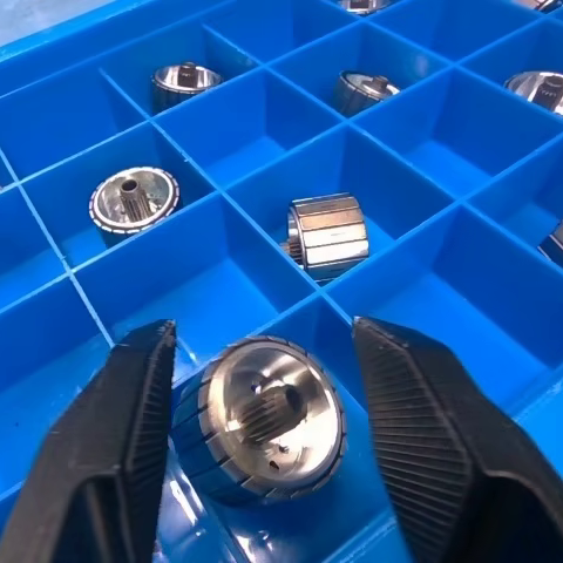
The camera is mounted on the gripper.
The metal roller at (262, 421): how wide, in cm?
4.4 centimetres

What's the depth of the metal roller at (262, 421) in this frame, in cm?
11.2 centimetres

